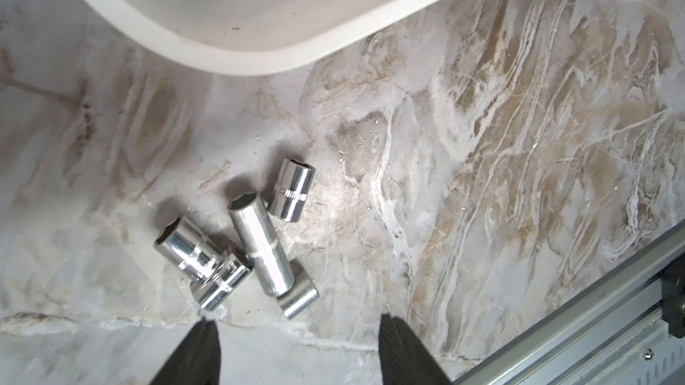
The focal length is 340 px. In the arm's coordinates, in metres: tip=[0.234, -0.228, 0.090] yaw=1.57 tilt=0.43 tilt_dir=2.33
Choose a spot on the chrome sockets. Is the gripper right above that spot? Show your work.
Chrome sockets: at (261, 252)
Spot straight below the gripper: (257, 238)
Offset right in the picture ~ 0.002 m
Offset up in the picture ~ -0.006 m
Picture right, in the arm's axes = (cos(yaw), sin(yaw)) = (cos(1.57), sin(1.57)) = (0.001, 1.000)
Picture up, in the arm's axes = (-sin(yaw), cos(yaw)) = (-1.000, 0.001)
Move = offset right * picture right + offset up * picture up = 0.002 * (0.001, 1.000) + (-0.006) * (-1.000, 0.001) = (0.006, 0.002) m
Goal = tip + move = (0.234, -0.228) + (0.006, 0.002) = (0.240, -0.226) m
Distance to move = sqrt(0.006**2 + 0.002**2) = 0.006 m
Lined up (within 0.02 m)? 0.006 < 0.02, so yes
